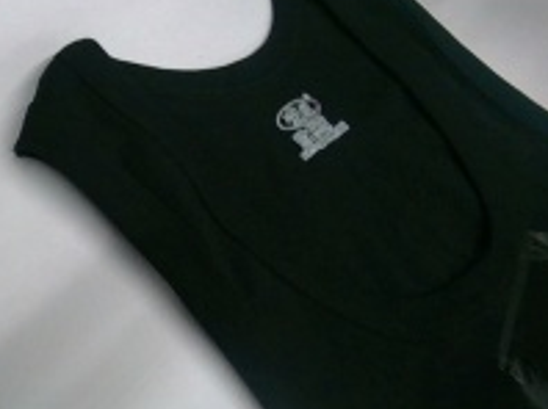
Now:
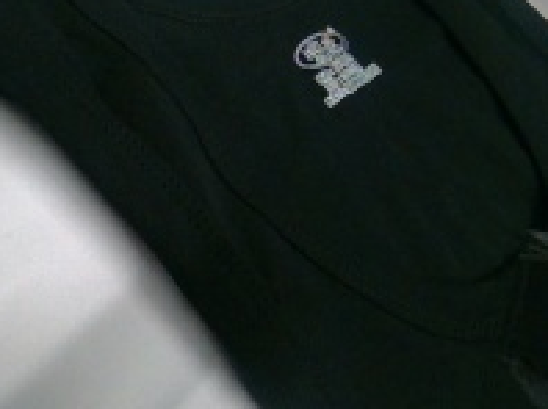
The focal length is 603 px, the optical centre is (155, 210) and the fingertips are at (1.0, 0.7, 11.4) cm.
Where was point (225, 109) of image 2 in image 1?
[220, 167]
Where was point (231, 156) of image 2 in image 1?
[224, 203]
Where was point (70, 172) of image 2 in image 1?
[103, 223]
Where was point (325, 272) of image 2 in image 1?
[298, 290]
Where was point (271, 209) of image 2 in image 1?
[256, 243]
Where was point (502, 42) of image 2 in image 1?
[455, 97]
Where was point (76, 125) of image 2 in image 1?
[106, 188]
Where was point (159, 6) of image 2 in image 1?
[167, 90]
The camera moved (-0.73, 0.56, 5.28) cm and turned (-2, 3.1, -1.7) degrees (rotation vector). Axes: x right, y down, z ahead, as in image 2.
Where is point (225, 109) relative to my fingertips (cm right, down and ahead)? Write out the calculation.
Match in image 1: (220, 167)
Lens distortion: small
Without the rotation = (220, 167) rotated by (2, -3.1, 1.7) degrees = (189, 147)
Parallax in y = 147 − 109 = 38 px
Pixels from centre = 147 − 210 = -63 px
Depth = (focal length × move down − pixels from centre × move ahead) ÷ parallax = (603 × 0.56 − (-63) × 5.28) ÷ 38 = (337.68 − (-332.64)) ÷ 38 = 670.32 ÷ 38 = 17.6 cm
Right of the camera = (x − centre x) × depth ÷ focal length = (225 − 155) × 17.6 ÷ 603 = 2.0 cm
Down from the camera = (y − centre y) × depth ÷ focal length = (109 − 210) × 17.6 ÷ 603 = -2.9 cm
Offset = (right, down, depth) − fingertips = (2.0, -2.9, 17.6) − (1.0, 0.7, 11.4) = (1.0, -3.6, 6.2) cm
Would closing now pinch that exact spot? no
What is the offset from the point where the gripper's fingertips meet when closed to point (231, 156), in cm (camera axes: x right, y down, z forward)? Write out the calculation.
Match in image 1: (224, 203)
Lens distortion: small
Without the rotation = (224, 203) rotated by (2, -3.1, 1.7) degrees = (192, 184)
Parallax in x = 192 − 231 = -39 px
Pixels from centre = 192 − 155 = 37 px
Depth = (focal length × move right − pixels from centre × move ahead) ÷ parallax = (603 × (-0.73) − 37 × 5.28) ÷ (-39) = (-440.19 − 195.36) ÷ (-39) = -635.55 ÷ (-39) = 16.3 cm
Right of the camera = (x − centre x) × depth ÷ focal length = (231 − 155) × 16.3 ÷ 603 = 2.1 cm
Down from the camera = (y − centre y) × depth ÷ focal length = (156 − 210) × 16.3 ÷ 603 = -1.5 cm
Offset = (right, down, depth) − fingertips = (2.1, -1.5, 16.3) − (1.0, 0.7, 11.4) = (1.1, -2.2, 4.9) cm
Would closing now pinch that exact spot? no
